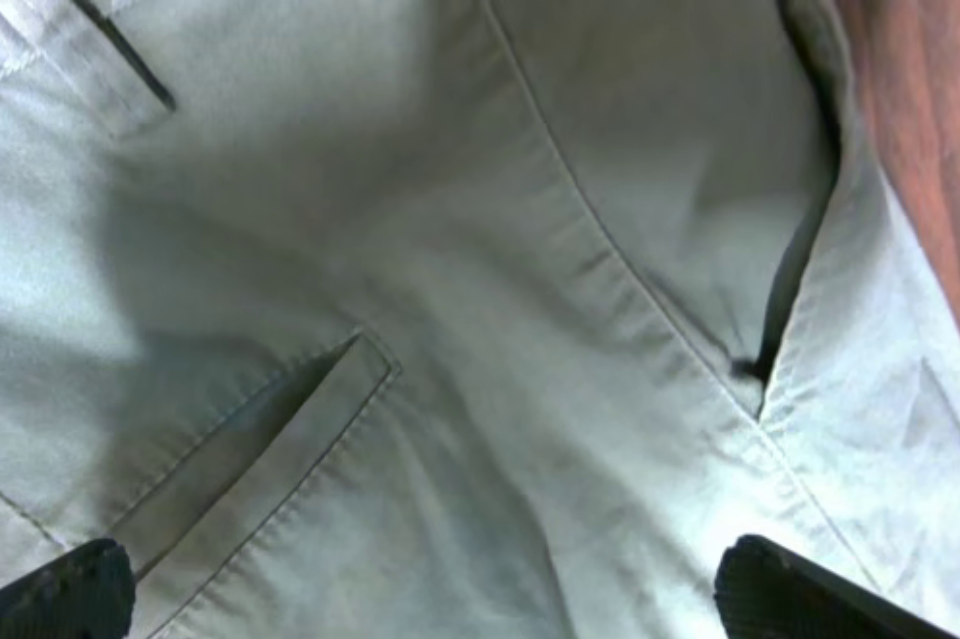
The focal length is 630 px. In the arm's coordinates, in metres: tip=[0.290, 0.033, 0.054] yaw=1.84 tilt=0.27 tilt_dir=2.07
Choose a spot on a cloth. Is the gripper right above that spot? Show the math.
Cloth: at (398, 302)
Going straight down, the gripper lands at: (353, 381)
Gap right in the image ≈ 0.012 m
Gap up in the image ≈ 0.021 m
Image right, in the arm's axes = (cos(yaw), sin(yaw)) = (cos(1.84), sin(1.84)) = (-0.266, 0.964)
Image up, in the arm's axes = (-sin(yaw), cos(yaw)) = (-0.964, -0.266)
Move = gap right × image right + gap up × image up = 0.012 × (-0.266, 0.964) + 0.021 × (-0.964, -0.266) = (-0.023, 0.006) m
Target = tip + move = (0.290, 0.033) + (-0.023, 0.006) = (0.267, 0.039) m
Length of the move = √((-0.023)² + 0.006²) = 0.024 m
Lined up (within 0.02 m)? 0.024 ≥ 0.02, so no
